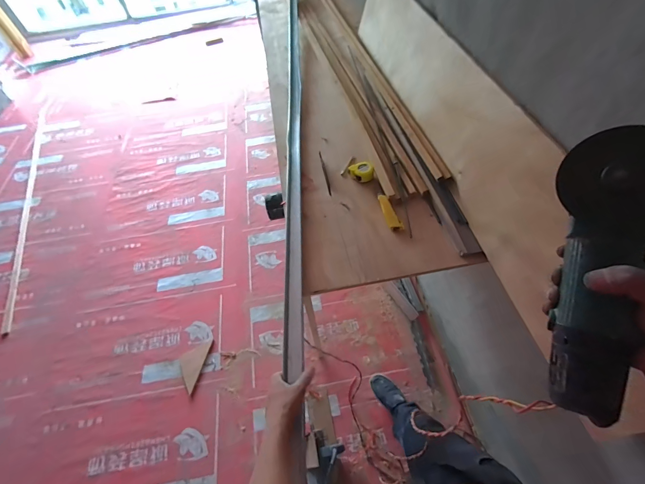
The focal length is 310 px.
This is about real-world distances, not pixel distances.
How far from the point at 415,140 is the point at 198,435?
158.5 centimetres

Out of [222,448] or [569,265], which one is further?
[222,448]

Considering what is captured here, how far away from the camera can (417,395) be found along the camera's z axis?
1.411m

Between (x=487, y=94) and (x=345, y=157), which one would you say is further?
(x=345, y=157)

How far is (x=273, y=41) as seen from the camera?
1.856 metres

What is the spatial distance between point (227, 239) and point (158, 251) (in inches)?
18.54

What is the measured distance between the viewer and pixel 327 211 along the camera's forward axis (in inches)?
39.55

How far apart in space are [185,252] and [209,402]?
0.986 meters

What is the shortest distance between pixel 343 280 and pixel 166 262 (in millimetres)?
1634

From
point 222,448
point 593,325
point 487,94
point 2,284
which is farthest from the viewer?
point 2,284

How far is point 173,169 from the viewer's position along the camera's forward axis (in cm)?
261.3

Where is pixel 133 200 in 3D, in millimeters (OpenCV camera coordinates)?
(-1466, -319, 2411)

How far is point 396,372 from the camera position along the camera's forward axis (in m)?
1.551

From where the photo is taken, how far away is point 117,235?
222.5 cm

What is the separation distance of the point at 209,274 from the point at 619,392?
1980 mm

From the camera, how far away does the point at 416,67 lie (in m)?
1.185

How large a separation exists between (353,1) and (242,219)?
5.451ft

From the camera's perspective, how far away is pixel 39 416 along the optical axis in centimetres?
157.7

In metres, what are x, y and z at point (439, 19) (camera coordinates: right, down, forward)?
(0.403, -0.766, 1.071)

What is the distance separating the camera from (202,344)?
5.568ft

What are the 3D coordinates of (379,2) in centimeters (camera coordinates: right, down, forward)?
(28.1, -116.8, 151.4)

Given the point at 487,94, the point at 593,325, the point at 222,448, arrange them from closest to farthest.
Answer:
1. the point at 593,325
2. the point at 487,94
3. the point at 222,448

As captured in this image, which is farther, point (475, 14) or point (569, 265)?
point (475, 14)
